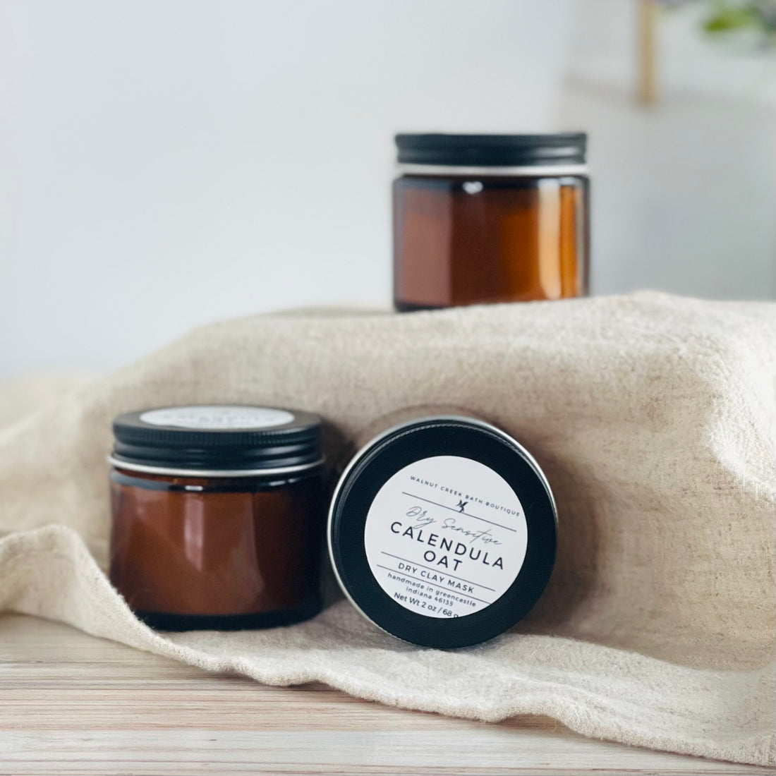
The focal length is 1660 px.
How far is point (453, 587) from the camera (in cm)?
45.0
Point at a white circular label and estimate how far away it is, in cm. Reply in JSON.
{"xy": [446, 536], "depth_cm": 45.1}
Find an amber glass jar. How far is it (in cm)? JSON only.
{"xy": [217, 516], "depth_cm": 45.2}
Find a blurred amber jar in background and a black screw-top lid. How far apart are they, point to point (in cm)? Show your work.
Blurred amber jar in background: at (489, 219), depth ≈ 49.1 cm
Black screw-top lid: at (435, 513), depth ≈ 45.1 cm
Offset in the image plane ≈ 8.5 cm
Depth offset = 49.1 − 45.1 = 4.0 cm
Total distance = √(offset in the image plane² + depth offset²) = √(8.5² + 4.0²) = 9.4 cm
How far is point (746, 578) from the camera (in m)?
0.442
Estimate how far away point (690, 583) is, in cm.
45.2
